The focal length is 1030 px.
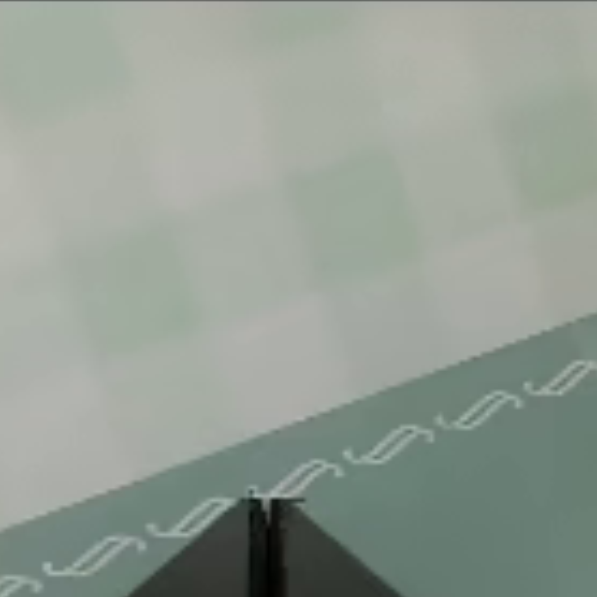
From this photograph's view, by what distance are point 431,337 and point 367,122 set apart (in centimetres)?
7.6

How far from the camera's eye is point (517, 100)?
14.44 inches

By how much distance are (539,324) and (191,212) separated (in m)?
0.13

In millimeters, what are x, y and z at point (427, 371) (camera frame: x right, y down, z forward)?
(44, 25, 355)

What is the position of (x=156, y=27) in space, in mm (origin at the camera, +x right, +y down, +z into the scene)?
(-45, -86, 335)

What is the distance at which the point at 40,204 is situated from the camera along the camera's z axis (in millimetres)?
322

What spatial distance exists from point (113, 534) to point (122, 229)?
97mm

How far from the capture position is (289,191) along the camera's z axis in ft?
1.13

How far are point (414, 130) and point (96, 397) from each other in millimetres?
139

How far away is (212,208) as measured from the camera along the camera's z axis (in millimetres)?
337

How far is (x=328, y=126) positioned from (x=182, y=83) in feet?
0.16

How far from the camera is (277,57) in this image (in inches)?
13.56

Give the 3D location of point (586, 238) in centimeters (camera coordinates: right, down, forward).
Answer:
(10.3, -2.1, 37.3)

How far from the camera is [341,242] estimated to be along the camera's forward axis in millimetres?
348

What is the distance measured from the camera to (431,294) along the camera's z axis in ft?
1.17

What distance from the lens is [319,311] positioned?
0.34 metres

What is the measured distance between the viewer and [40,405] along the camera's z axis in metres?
0.32
